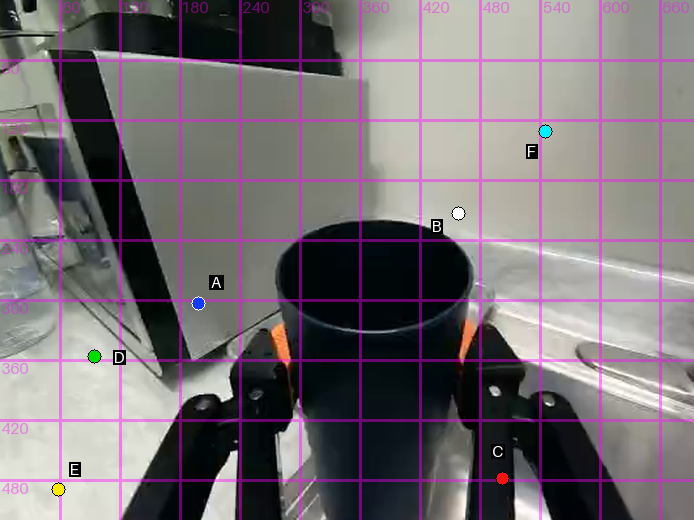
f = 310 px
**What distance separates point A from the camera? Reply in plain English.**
33.8 cm, roughly.

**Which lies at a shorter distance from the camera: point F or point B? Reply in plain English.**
Point F is the nearer one.

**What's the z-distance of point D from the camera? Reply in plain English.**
It's about 41.5 cm away.

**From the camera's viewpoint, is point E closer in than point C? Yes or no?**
No

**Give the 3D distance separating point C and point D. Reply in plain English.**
I get 49.3 cm.

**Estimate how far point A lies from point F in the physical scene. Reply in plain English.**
That's roughly 47.7 cm.

